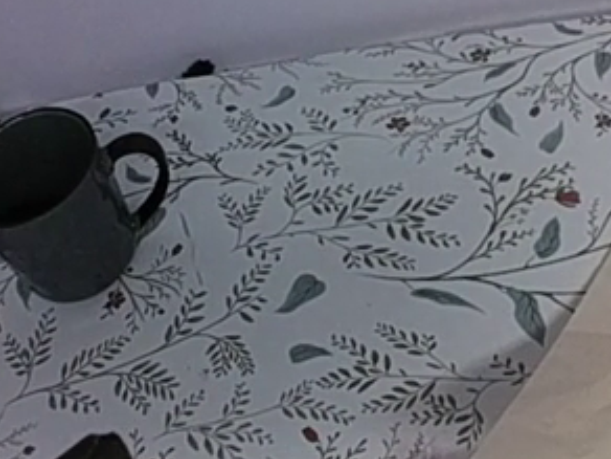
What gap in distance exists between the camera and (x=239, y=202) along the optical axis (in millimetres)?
463

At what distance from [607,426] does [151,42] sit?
1.395ft

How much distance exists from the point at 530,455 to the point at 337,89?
1.024ft

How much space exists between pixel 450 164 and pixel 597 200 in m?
0.097

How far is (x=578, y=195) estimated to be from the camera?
1.384 feet

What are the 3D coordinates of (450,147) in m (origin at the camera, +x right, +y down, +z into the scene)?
(0.096, -0.054, 0.462)

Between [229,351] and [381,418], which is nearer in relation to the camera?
[381,418]

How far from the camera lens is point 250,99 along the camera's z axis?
0.520 metres

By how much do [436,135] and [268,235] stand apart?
0.132 m

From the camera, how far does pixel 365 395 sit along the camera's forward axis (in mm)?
372

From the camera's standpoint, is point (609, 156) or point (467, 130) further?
point (467, 130)

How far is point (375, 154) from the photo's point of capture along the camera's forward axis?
47.0 centimetres

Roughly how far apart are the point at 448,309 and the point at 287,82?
0.222m

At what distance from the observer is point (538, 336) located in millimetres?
372

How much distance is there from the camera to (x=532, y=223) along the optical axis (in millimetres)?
416

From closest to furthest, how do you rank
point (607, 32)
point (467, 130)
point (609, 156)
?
point (609, 156), point (467, 130), point (607, 32)

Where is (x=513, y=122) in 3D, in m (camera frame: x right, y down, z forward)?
(0.141, -0.072, 0.466)

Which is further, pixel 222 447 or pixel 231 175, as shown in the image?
pixel 231 175

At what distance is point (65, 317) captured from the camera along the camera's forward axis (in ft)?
1.412

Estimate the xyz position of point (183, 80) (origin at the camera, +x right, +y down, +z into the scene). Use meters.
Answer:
(-0.097, -0.114, 0.547)

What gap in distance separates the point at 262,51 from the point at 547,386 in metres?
0.351

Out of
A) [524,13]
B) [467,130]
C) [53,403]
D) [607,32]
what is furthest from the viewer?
[524,13]

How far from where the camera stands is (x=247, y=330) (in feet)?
1.332
